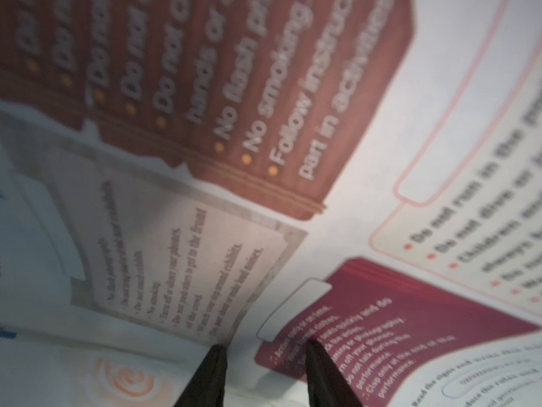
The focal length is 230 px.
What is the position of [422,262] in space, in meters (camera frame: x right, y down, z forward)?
(0.043, 0.015, 0.064)

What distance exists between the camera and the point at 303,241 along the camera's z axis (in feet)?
0.20

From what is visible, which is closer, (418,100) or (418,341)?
(418,100)

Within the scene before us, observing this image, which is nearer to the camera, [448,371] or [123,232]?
[123,232]

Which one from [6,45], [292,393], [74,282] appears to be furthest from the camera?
[292,393]

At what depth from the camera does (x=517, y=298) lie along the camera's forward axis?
6.8cm

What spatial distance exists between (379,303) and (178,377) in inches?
3.80

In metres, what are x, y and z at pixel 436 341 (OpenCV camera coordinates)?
(0.061, 0.047, 0.083)

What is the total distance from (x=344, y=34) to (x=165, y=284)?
0.08 meters

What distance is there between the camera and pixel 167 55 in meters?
0.04

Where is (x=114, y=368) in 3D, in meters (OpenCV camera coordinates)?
(-0.073, 0.072, 0.104)

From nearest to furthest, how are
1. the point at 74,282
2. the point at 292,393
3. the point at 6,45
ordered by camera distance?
the point at 6,45 → the point at 74,282 → the point at 292,393

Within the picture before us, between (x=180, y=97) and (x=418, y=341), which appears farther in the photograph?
(x=418, y=341)

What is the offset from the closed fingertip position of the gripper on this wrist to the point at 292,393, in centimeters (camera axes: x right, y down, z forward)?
(1.0, 2.7, 0.5)

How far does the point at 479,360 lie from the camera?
87 mm

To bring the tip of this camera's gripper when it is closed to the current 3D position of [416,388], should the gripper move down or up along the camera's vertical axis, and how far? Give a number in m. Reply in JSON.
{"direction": "down", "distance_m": 0.022}

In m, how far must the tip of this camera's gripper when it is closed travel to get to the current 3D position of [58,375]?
0.11

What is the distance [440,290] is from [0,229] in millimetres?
133

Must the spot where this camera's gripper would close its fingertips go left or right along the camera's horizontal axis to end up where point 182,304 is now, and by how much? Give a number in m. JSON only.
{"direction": "left", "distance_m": 0.031}

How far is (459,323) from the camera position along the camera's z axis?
78mm

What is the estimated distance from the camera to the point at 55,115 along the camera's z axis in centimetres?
5.0

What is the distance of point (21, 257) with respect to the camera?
72 mm

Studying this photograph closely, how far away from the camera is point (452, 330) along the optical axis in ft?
0.26

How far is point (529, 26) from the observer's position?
41 mm

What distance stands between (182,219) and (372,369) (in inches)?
3.64

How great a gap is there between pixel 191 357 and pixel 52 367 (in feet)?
0.23

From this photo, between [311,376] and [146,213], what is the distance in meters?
0.08
